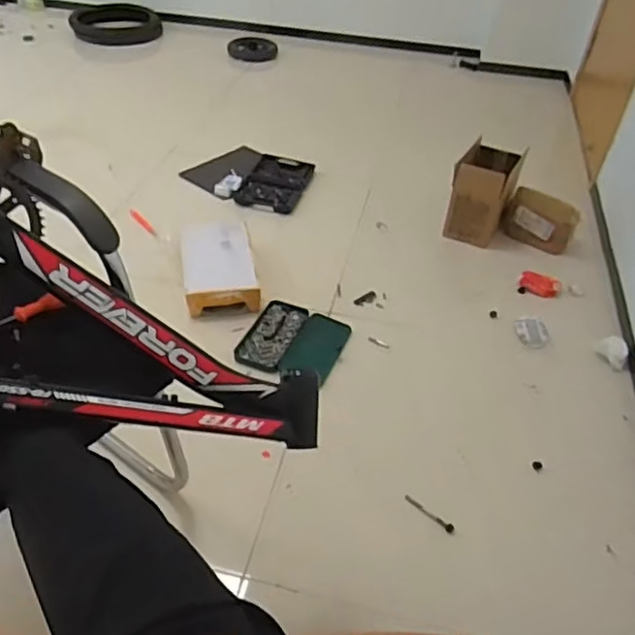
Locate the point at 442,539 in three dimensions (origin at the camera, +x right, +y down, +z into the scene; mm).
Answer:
(247, 440, 1212)

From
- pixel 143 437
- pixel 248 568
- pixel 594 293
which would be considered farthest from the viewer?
pixel 594 293

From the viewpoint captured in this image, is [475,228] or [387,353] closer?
[387,353]

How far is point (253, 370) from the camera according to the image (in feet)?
4.856

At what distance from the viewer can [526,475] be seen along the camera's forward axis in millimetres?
1324

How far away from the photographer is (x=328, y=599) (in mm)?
1124

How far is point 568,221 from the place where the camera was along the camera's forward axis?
72.39 inches

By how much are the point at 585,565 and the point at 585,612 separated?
8.5 cm

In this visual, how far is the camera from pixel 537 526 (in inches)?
49.02

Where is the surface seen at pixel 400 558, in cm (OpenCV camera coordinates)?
(16.2, 46.9, 118.4)

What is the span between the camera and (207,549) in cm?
119.0

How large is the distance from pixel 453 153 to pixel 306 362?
1307 millimetres

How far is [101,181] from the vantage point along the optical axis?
7.183 feet

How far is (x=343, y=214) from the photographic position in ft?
6.845

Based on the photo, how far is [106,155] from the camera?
243.2cm

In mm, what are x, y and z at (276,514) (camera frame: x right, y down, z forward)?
(-82, 396, 1221)

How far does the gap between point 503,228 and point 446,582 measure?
3.900 feet

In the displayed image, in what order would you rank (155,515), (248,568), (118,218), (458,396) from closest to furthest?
1. (155,515)
2. (248,568)
3. (458,396)
4. (118,218)

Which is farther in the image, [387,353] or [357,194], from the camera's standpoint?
[357,194]

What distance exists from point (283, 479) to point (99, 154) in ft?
5.651

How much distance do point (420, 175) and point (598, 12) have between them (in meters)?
1.011

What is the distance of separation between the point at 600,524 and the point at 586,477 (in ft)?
0.344

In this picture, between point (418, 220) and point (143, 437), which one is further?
point (418, 220)
